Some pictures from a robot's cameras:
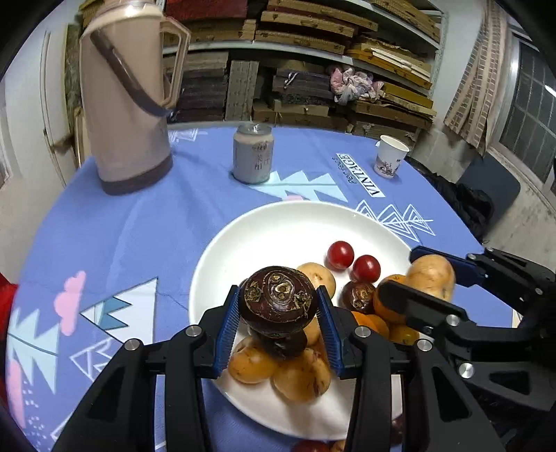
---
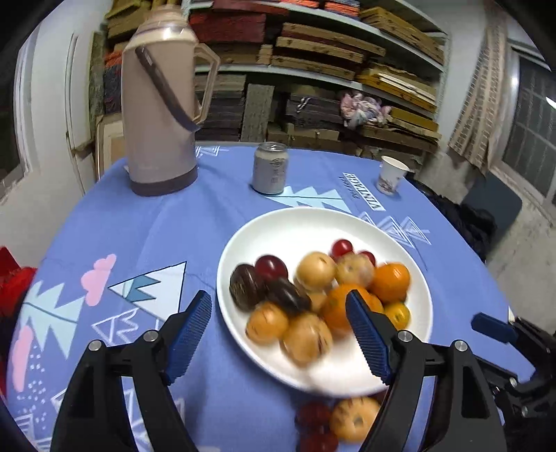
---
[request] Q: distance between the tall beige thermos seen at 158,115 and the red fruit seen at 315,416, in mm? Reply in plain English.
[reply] approx 445 millimeters
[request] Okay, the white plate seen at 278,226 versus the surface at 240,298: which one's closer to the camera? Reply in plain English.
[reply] The surface at 240,298 is the nearer one.
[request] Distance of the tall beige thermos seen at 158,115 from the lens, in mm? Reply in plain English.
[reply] 275 millimeters from the camera.
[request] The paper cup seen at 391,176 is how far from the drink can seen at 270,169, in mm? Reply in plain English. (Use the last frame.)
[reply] approx 306 millimeters
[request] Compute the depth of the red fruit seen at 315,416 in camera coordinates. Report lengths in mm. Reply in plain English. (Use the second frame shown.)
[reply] The depth is 125 millimeters.
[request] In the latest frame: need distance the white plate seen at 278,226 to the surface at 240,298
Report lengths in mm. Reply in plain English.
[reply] Close to 135 millimeters.
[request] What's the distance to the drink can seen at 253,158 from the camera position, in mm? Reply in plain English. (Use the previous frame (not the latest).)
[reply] 310 millimeters or so.
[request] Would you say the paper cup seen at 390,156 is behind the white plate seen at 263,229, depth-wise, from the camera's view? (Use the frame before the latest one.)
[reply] yes
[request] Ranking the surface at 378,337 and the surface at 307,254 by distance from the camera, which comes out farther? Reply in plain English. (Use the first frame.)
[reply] The farther one is the surface at 307,254.
